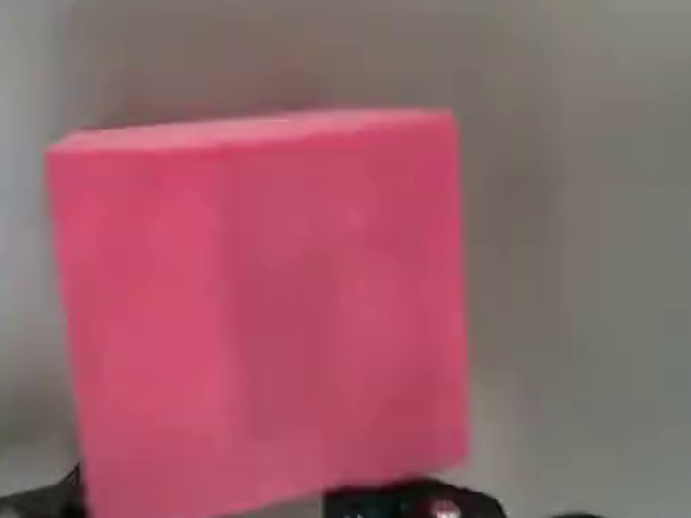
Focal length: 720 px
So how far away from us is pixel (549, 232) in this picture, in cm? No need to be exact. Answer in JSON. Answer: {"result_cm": 18}
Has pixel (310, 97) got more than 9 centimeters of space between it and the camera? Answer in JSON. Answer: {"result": true}
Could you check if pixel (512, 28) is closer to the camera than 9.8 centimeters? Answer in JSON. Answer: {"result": false}
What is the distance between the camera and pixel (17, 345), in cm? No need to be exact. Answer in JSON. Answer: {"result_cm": 15}
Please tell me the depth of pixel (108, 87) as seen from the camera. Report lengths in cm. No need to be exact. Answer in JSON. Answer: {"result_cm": 15}
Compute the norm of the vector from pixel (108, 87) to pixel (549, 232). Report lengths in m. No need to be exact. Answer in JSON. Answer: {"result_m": 0.11}
